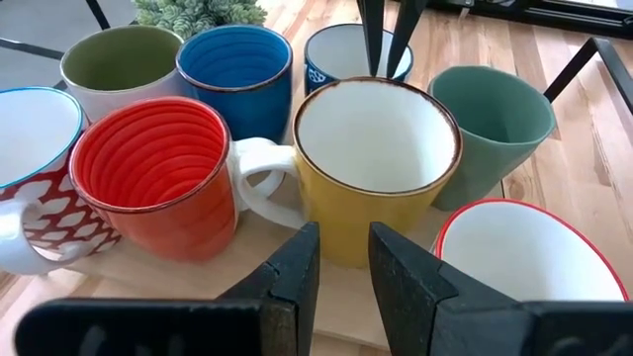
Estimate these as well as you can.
### Could you work out the full three-part move from my fingertips to the teal mug at column 501, row 112?
Right by 14.1 centimeters, then up by 1.9 centimeters, then forward by 17.0 centimeters.

### Tool tip moves 26 centimeters along its heading. Still short of the red mug at column 154, row 154 afterwards?
No.

### Estimate the straight-line distance from the gripper tips to the patterned mug at column 49, row 222.
Roughly 19.4 centimeters.

### hmm, the red mug at column 154, row 154... left of my hand or right?
Left.

